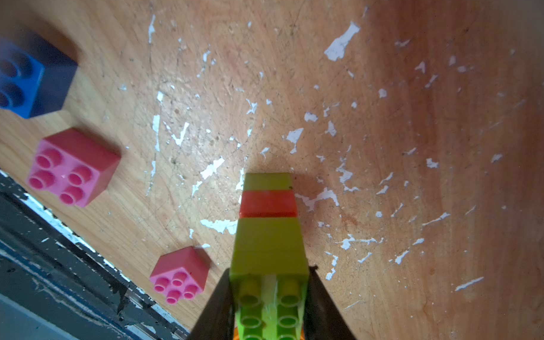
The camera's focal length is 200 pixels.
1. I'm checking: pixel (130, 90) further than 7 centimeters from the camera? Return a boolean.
true
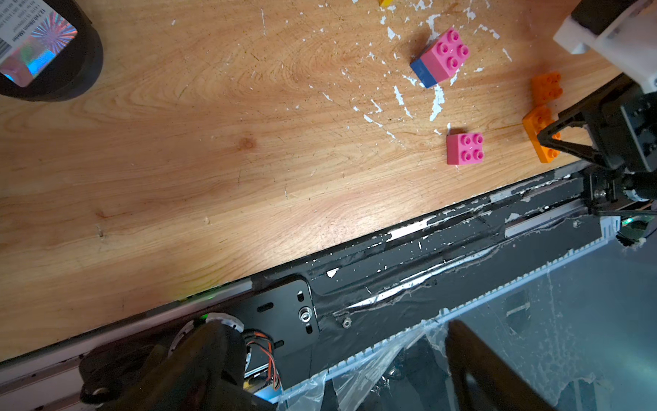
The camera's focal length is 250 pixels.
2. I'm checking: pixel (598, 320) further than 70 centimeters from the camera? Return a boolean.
false
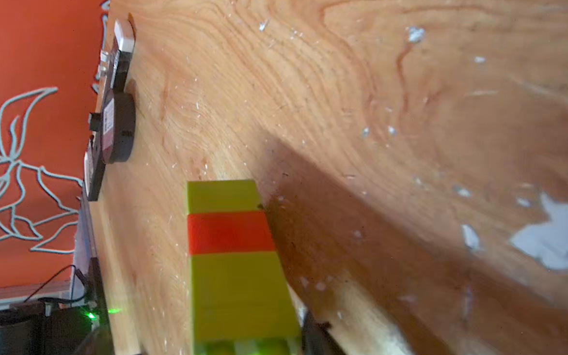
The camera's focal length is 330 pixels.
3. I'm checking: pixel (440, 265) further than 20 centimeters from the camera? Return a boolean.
false
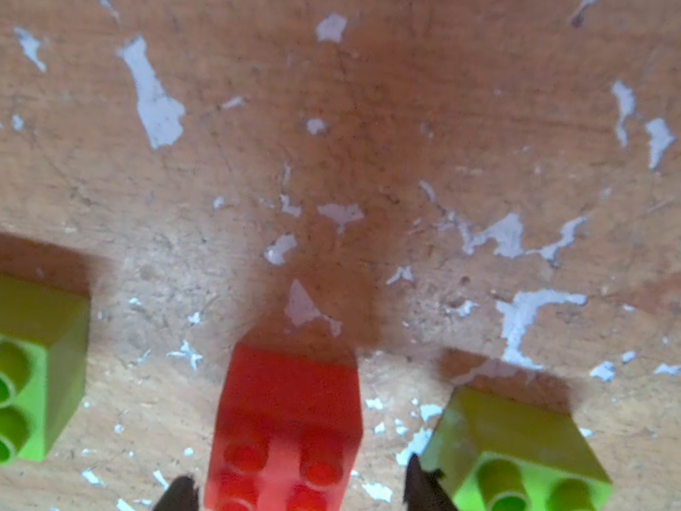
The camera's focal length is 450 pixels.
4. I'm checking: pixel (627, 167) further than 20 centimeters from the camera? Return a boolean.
false
